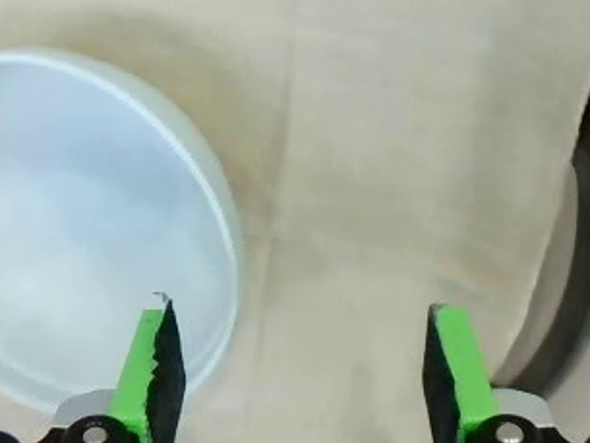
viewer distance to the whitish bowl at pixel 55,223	224 mm.
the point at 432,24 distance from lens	193 mm.
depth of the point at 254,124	213 mm.
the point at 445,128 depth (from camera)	206 mm.
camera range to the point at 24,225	221 mm.
